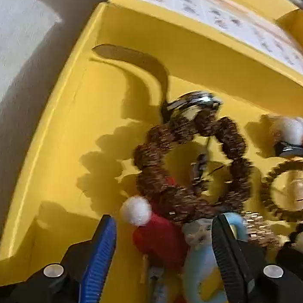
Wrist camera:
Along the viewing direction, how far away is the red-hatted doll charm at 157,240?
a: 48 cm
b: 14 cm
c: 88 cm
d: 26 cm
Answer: b
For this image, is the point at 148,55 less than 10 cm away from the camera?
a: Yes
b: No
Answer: b
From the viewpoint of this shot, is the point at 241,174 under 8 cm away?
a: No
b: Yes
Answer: a
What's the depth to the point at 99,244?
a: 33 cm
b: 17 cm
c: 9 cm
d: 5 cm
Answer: c
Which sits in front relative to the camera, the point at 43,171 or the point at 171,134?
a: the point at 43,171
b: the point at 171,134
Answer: a
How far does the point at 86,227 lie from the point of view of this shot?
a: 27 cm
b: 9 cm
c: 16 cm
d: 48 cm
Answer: c
